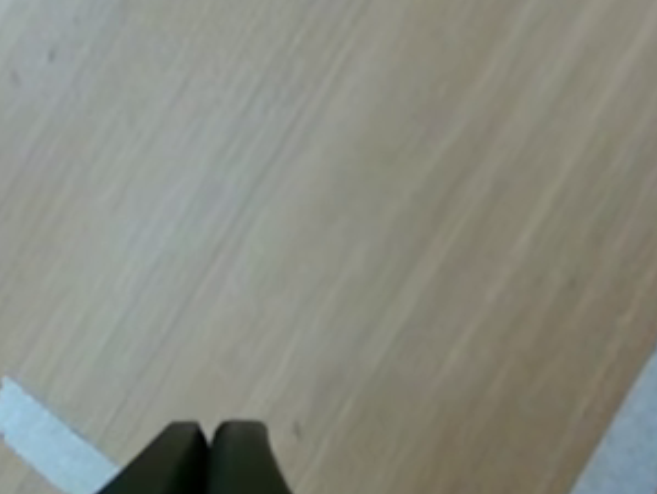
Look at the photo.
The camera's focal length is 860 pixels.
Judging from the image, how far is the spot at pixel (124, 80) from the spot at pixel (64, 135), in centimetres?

Around 1.9 cm

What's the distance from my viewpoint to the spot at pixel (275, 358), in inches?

Around 6.7 in

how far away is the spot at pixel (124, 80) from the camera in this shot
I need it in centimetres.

Around 19.1 cm

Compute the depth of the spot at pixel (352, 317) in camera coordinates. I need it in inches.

Around 6.6 in

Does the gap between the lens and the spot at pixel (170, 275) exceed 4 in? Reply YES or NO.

YES

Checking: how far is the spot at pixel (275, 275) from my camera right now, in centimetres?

Around 17.3 cm

